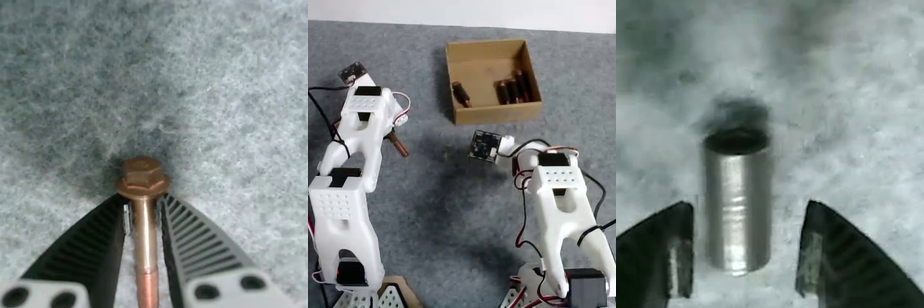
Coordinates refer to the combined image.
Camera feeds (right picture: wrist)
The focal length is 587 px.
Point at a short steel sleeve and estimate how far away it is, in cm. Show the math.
Location: (735, 196)
Edge pixels: (735, 127), (735, 276)
Size in pixels = 276 − 127 = 149 px
Real size ≈ 3.8 cm
Depth = focal length × real size / size in pixels = 587 × 3.8 / 149 = 15.0 cm
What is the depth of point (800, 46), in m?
0.154
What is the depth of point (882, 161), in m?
0.173
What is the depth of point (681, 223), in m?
0.119
